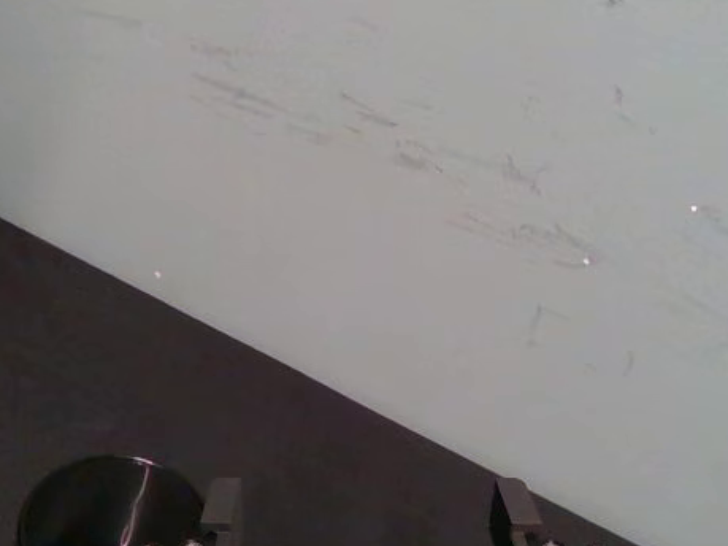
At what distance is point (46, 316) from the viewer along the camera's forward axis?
1.302ft

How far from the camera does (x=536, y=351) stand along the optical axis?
408 millimetres

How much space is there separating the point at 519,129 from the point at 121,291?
0.299 m

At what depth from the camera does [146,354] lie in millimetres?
400

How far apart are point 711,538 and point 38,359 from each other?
44.9 centimetres

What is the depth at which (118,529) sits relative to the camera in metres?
0.252

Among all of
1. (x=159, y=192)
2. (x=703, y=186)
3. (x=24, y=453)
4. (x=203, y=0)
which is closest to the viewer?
(x=24, y=453)

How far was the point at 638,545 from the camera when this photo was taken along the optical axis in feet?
1.410

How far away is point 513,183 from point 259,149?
16.5cm

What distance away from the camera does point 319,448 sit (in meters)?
0.383

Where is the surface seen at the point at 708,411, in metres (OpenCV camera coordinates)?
(0.216, 0.087, 0.391)

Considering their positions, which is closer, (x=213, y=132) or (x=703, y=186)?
(x=703, y=186)

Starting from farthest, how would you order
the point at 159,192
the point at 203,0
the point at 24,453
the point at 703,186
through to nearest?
the point at 159,192 > the point at 203,0 > the point at 703,186 > the point at 24,453

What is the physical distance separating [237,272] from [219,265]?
14 millimetres

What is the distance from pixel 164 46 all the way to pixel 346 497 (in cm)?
31.0

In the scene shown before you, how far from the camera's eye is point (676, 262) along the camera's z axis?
1.215ft

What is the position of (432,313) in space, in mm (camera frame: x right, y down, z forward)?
(45, 27, 419)

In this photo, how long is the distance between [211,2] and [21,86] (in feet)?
0.548

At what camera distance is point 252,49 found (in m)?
0.399

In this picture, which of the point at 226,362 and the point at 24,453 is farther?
the point at 226,362

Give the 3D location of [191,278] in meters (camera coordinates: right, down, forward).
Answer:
(-0.128, 0.004, 0.459)

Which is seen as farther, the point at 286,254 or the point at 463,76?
the point at 286,254

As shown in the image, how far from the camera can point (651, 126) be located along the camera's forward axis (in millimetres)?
353
